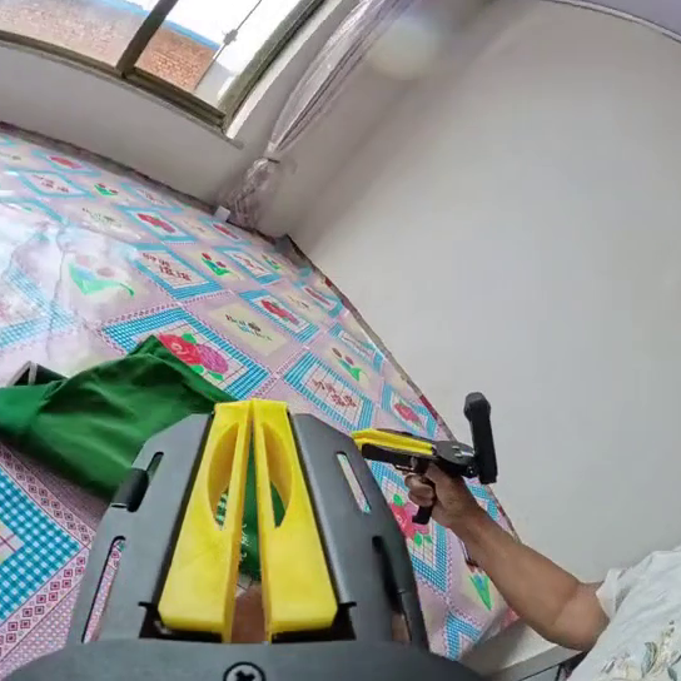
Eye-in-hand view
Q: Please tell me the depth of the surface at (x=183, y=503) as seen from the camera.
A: 7.3 cm
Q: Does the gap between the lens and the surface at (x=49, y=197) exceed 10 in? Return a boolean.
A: True
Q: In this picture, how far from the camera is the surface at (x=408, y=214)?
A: 184.3 cm
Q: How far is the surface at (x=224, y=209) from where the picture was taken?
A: 196.9 cm
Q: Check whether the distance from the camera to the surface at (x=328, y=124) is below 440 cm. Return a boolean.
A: True
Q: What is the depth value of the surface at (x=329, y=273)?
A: 207.3 cm
